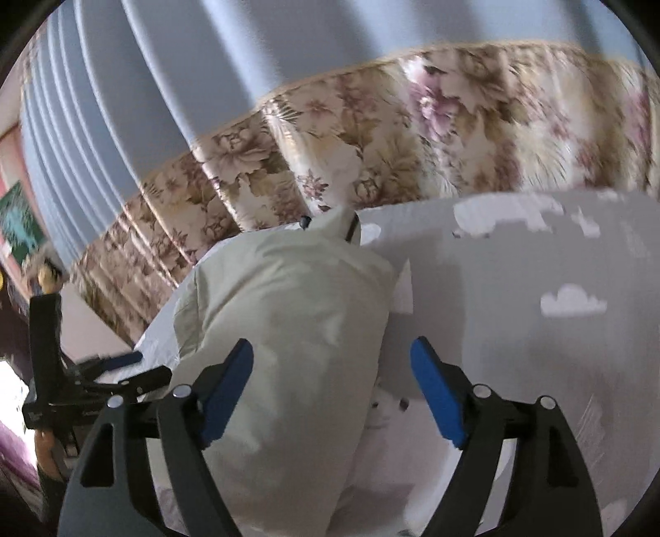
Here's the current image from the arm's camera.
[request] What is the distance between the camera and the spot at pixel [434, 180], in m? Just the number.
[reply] 0.446
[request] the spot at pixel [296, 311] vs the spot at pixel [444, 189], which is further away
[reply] spot at pixel [444, 189]
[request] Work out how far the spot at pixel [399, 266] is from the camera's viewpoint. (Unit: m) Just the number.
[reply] 0.298
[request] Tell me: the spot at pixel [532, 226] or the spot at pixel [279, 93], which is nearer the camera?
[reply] spot at pixel [532, 226]
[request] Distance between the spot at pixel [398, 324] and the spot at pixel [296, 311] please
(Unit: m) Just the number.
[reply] 0.110
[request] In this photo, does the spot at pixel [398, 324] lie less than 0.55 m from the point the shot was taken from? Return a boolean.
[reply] true
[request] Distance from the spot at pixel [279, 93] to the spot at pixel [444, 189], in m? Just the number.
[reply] 0.343
